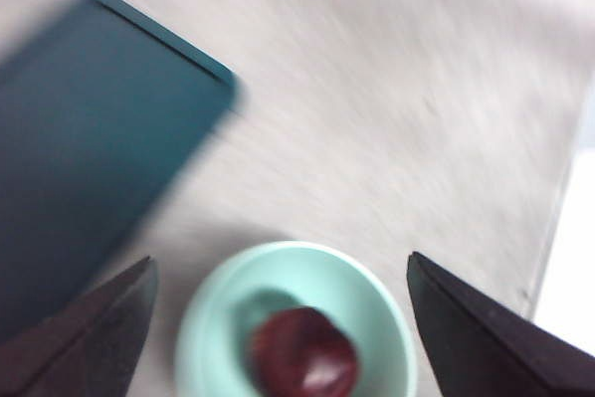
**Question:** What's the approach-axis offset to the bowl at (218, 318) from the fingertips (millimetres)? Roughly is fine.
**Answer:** 126mm

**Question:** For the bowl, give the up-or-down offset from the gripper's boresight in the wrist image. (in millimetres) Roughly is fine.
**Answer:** 123mm down

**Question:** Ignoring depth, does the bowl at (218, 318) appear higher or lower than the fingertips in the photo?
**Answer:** lower

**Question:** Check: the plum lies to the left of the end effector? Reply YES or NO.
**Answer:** NO

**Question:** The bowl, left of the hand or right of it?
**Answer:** left

